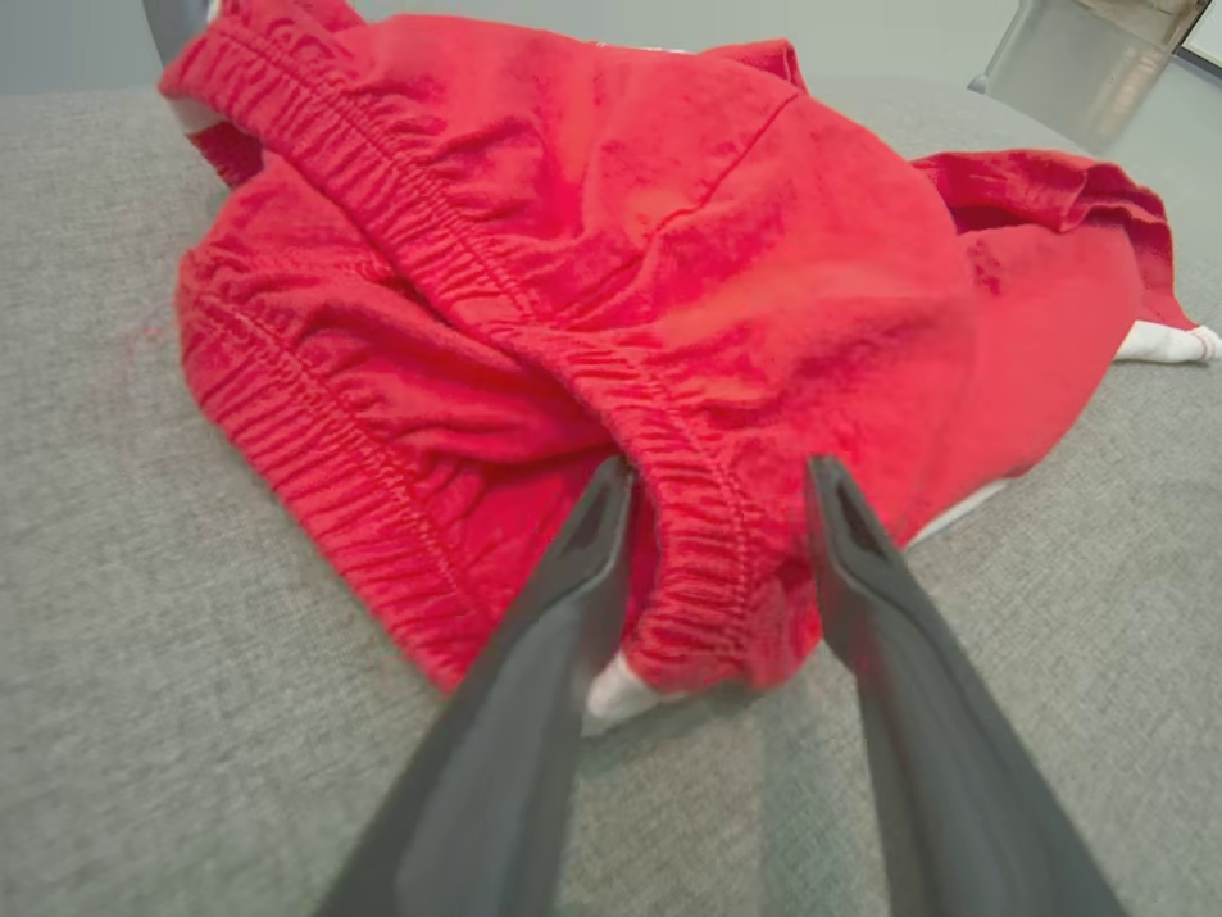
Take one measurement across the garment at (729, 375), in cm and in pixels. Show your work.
Physical size ≈ 21.9 cm
Endpoints: (179, 324), (1080, 408)
Size in pixels = √((1080 − 179)² + (408 − 324)²) = 905 px
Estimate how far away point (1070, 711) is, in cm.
13.1
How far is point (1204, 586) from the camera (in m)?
0.17
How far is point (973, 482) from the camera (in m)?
0.16
